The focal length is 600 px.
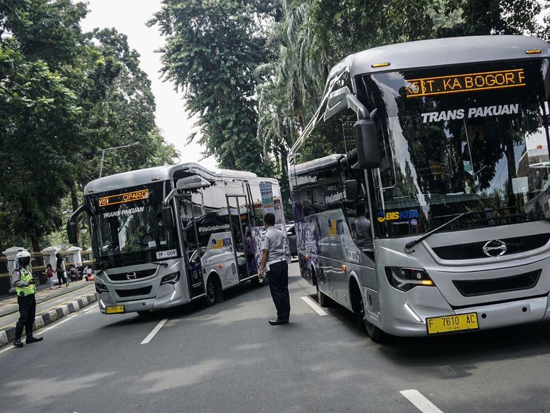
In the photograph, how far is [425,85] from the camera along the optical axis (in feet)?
21.3

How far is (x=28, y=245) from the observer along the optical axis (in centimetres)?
5262

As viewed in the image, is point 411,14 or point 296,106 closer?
point 411,14

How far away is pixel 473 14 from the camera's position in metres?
13.7

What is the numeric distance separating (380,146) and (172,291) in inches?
281

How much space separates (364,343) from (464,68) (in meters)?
3.70

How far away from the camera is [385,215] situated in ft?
21.2

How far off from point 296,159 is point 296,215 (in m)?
1.46

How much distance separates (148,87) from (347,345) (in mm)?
41094

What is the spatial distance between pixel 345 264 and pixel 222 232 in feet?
22.0

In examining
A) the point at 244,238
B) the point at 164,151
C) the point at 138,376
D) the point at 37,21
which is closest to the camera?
the point at 138,376

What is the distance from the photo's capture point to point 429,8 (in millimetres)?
17775

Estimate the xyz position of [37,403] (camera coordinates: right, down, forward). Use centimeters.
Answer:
(-273, 226, 688)

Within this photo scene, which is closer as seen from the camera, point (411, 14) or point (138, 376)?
point (138, 376)

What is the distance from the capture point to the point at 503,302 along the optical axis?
6.28 metres

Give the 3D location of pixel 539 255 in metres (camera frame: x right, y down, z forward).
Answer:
(2.77, 0.52, 6.28)

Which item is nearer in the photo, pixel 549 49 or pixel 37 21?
pixel 549 49

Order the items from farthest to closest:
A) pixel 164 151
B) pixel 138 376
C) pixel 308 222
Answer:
pixel 164 151, pixel 308 222, pixel 138 376

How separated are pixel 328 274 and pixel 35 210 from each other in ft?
78.5

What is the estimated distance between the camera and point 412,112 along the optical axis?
6.44m

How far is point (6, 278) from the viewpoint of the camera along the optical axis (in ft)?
95.7

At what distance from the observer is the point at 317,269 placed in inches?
449

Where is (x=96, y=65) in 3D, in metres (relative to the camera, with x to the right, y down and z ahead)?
(-10.41, -8.19, 34.86)
